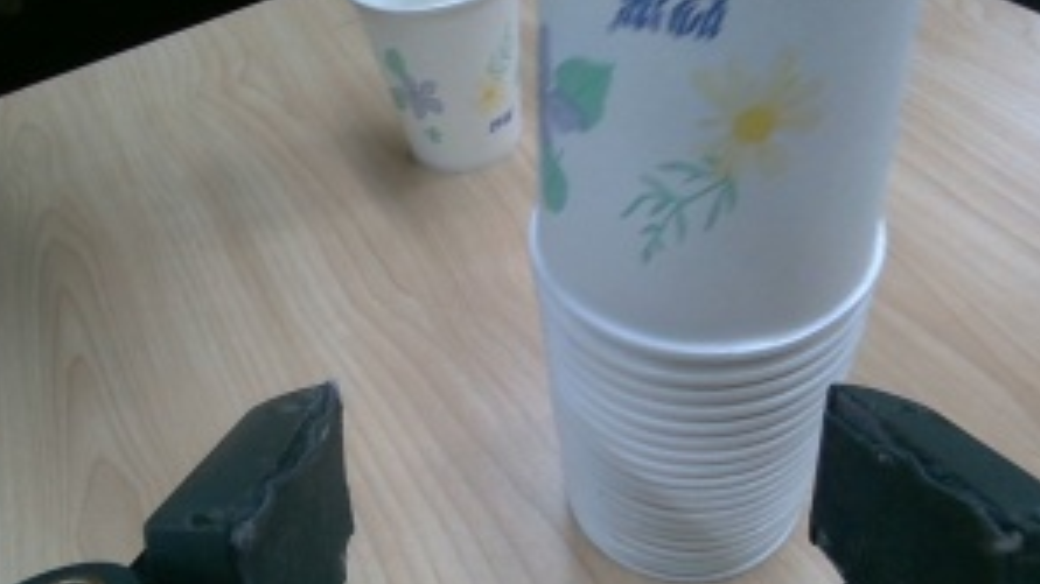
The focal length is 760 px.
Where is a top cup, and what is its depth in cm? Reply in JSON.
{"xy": [726, 75], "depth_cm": 10.4}
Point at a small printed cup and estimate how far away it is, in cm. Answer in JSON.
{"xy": [435, 19], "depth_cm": 28.4}
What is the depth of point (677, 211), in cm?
12.1
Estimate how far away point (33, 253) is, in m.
0.354
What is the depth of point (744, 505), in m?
0.185
